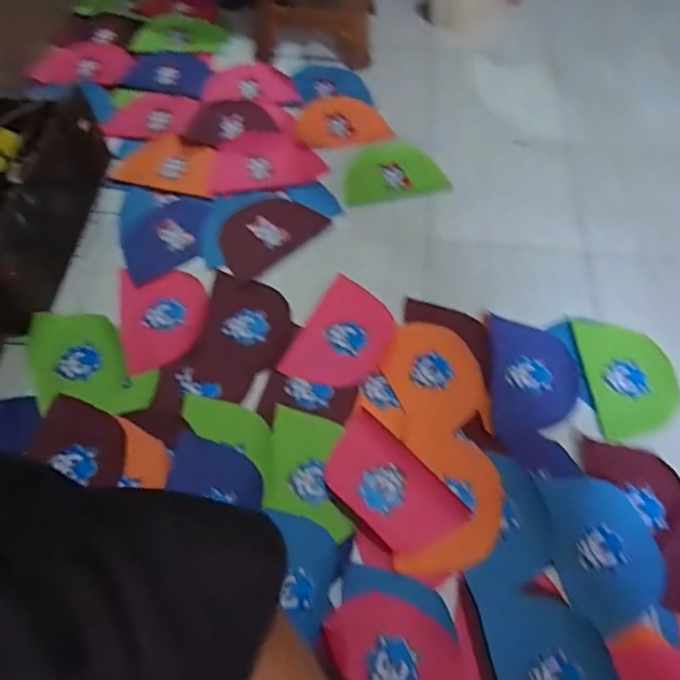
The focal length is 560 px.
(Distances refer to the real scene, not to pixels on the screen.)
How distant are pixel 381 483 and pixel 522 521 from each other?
282 mm

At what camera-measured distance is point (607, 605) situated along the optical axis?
1013 mm

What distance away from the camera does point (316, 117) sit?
5.382 feet

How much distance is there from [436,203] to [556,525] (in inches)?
33.15

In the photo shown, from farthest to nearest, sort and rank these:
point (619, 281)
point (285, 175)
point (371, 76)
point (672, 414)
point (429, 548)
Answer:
point (371, 76) → point (285, 175) → point (619, 281) → point (672, 414) → point (429, 548)

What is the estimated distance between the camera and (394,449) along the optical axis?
1.156 meters

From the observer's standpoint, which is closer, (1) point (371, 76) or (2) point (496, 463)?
(2) point (496, 463)

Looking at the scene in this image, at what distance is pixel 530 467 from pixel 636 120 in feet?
3.746

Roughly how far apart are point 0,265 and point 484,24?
5.387 ft

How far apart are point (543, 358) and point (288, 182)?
807 millimetres

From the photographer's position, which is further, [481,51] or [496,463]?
[481,51]

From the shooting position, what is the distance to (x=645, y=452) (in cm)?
117.9

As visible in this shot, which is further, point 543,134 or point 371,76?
point 371,76

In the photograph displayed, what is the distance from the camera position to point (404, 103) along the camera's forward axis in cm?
172.9

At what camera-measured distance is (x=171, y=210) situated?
1467 millimetres

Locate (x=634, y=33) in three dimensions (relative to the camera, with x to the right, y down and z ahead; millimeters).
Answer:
(984, -1024, 1881)

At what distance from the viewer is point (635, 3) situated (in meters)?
1.980

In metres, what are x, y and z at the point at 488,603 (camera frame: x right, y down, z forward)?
(0.272, 0.482, 1.028)

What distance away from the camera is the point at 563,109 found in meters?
1.659

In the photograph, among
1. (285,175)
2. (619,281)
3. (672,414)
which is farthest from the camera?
(285,175)

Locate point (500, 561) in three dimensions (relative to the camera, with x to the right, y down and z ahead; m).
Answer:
(0.300, 0.414, 1.050)

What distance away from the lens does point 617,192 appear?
1.507 m

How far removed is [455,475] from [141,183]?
1122mm
